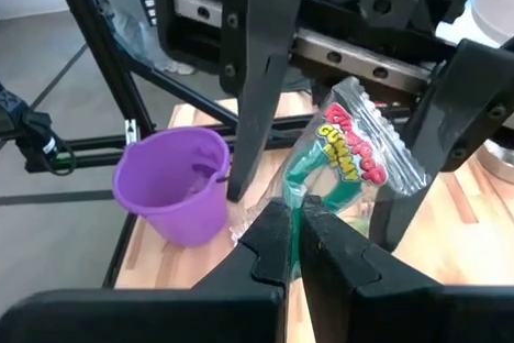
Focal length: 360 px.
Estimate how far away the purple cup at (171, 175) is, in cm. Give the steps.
Physical size ≈ 17.6 cm
Edge pixels: (171, 129), (171, 242)
Apparent size = 242 − 129 = 113 px
Distance from the camera = focal length × physical size ÷ apparent size = 360 × 17.6 ÷ 113 = 56.1 cm
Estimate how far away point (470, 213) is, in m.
0.528
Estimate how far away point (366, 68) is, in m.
0.147
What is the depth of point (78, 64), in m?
3.253
